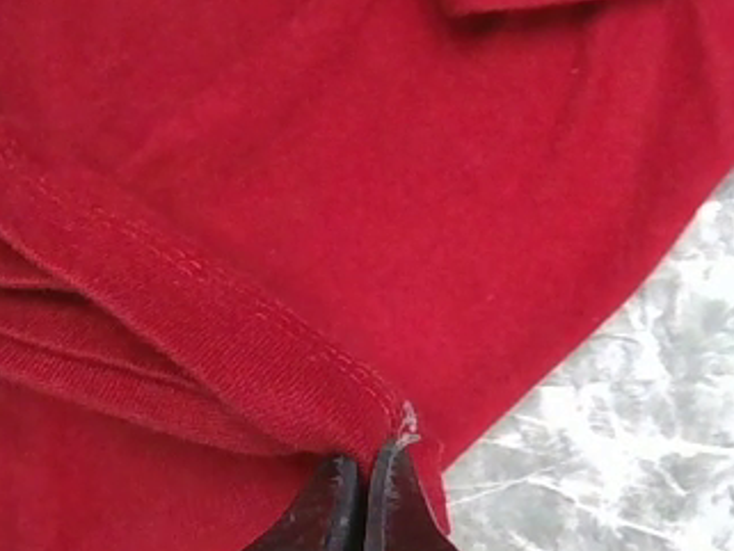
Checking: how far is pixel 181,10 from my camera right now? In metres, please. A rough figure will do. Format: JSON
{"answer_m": 0.20}
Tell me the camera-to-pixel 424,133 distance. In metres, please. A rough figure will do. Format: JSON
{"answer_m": 0.21}
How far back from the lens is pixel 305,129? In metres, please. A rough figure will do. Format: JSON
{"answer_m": 0.21}
